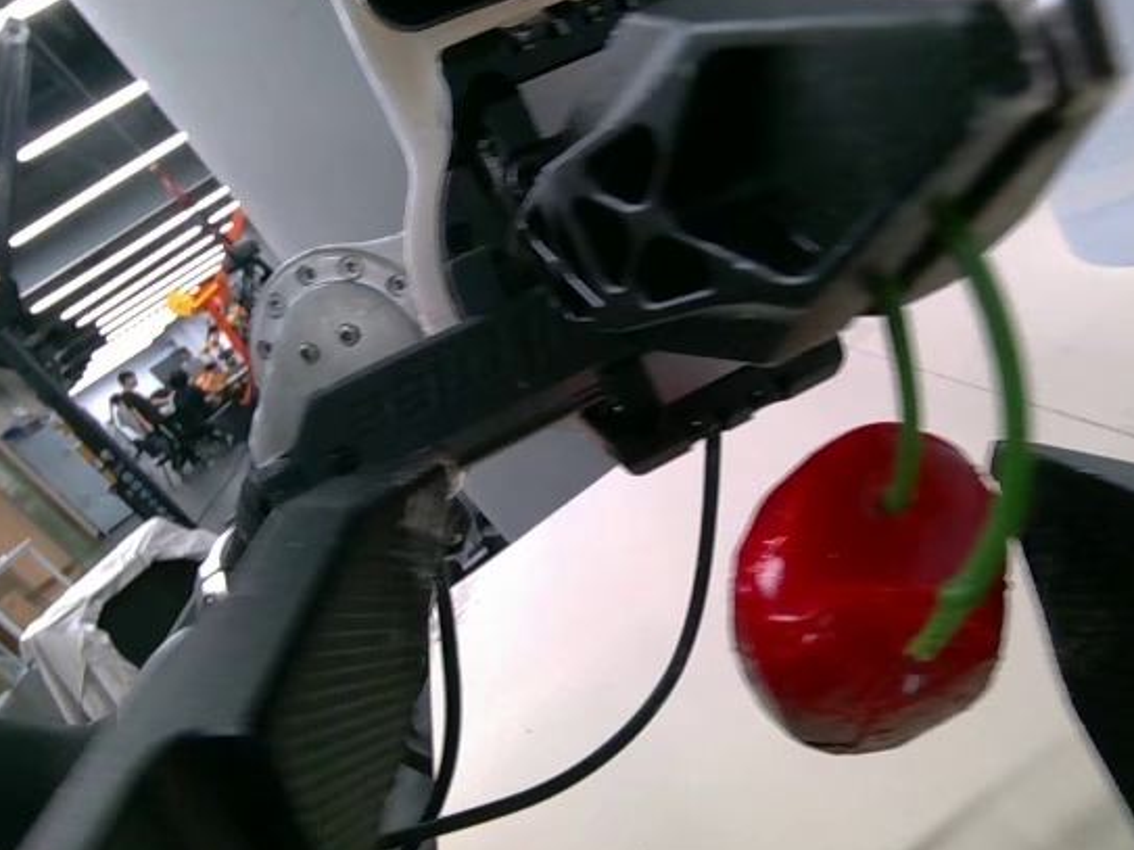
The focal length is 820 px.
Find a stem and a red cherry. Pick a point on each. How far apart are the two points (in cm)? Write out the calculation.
Stem: pixel (965, 594), depth ~ 7.1 cm
Red cherry: pixel (840, 575), depth ~ 7.7 cm
Offset across the image ~ 1.0 cm
Depth offset = 7.7 - 7.1 = 0.6 cm
Straight-line distance = sqrt(offset across the image**2 + depth offset**2) = sqrt(1.0**2 + 0.6**2) = 1.2 cm
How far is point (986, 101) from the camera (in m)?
0.066
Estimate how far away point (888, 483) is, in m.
0.085
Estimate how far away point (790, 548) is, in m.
0.079
